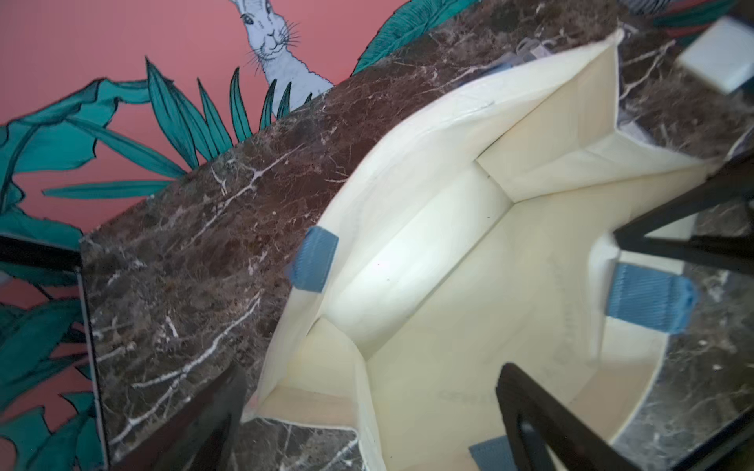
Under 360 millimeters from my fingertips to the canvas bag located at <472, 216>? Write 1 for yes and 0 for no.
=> 1
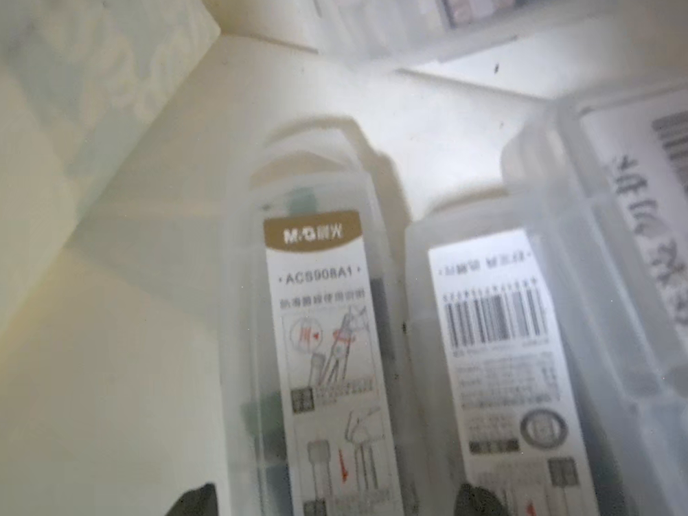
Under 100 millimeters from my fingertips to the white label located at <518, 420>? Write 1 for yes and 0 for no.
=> 1
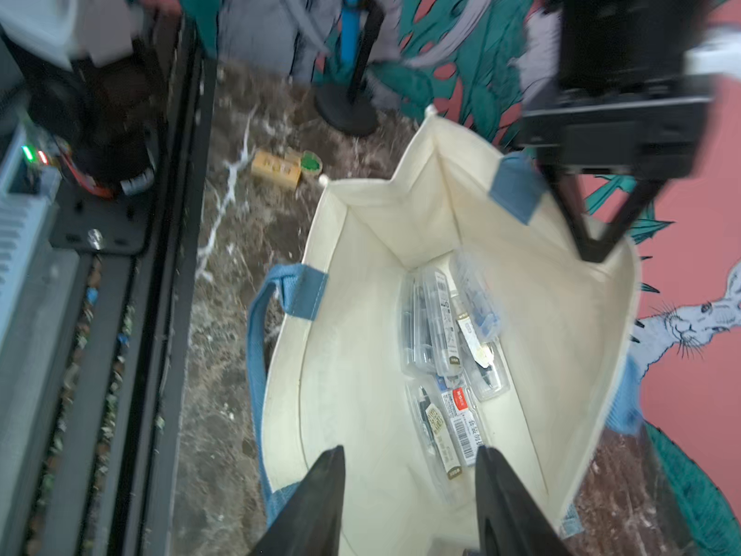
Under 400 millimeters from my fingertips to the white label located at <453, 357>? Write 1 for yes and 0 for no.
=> 1
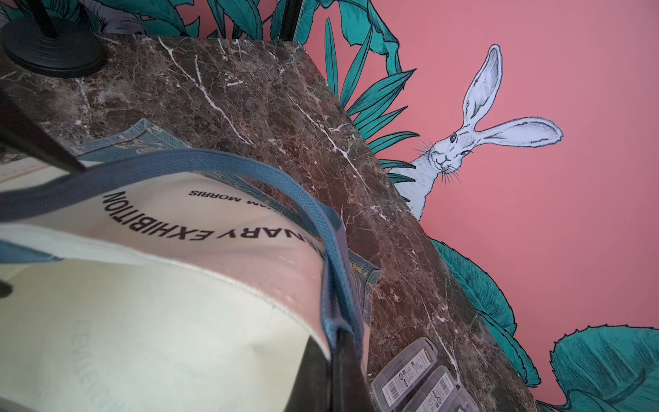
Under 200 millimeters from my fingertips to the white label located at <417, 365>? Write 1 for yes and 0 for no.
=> 0
